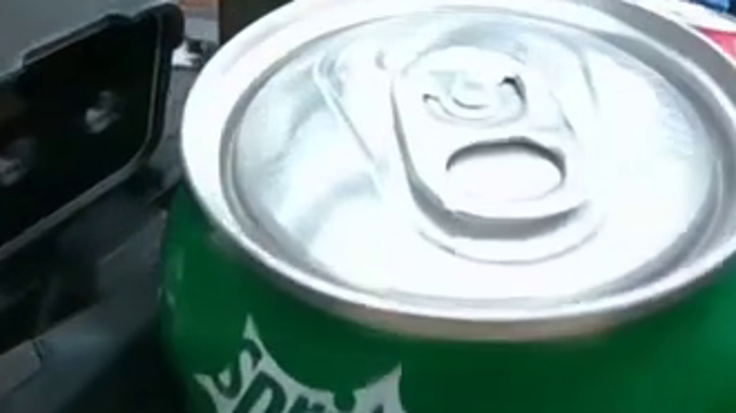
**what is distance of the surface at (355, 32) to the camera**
9 cm

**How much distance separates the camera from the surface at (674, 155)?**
7 cm

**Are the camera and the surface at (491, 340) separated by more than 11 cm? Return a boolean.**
false

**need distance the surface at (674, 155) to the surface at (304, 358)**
4 cm

